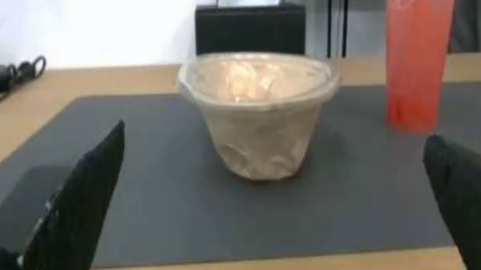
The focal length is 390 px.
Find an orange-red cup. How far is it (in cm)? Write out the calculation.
Pixel: (422, 19)
Endpoints: (387, 0), (452, 10)
Apparent size = sqrt((452 - 387)**2 + (10 - 0)**2) = 66 px
True size ~ 6.7 cm
Depth = focal length * true size / apparent size = 390 * 6.7 / 66 = 39.6 cm
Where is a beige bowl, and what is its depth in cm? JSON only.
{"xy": [256, 116], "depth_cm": 28.3}
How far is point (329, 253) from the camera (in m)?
0.269
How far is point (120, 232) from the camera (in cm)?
29.7
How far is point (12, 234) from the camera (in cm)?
8.0
